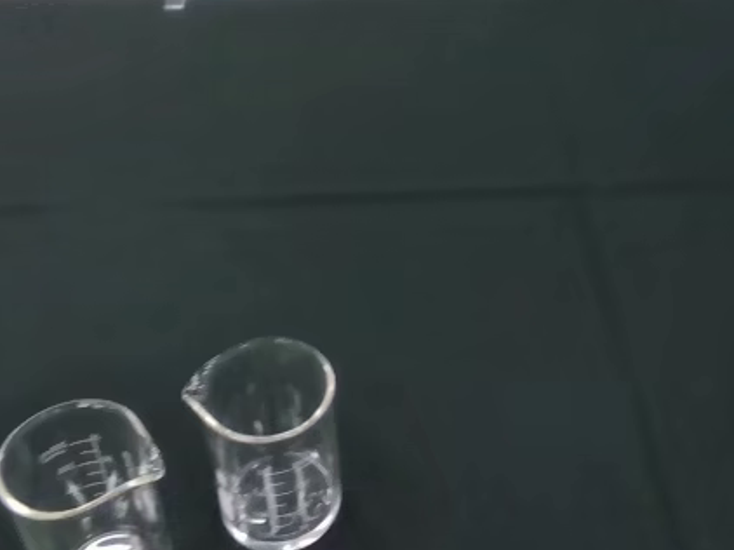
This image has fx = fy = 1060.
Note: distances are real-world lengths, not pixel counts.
The distance from point (x=162, y=0) to point (x=369, y=61) is 22.7 centimetres.
The camera depth at point (x=494, y=176) is 79.4 centimetres.
Between point (x=162, y=0) and point (x=425, y=171), the lens is nearest to point (x=425, y=171).
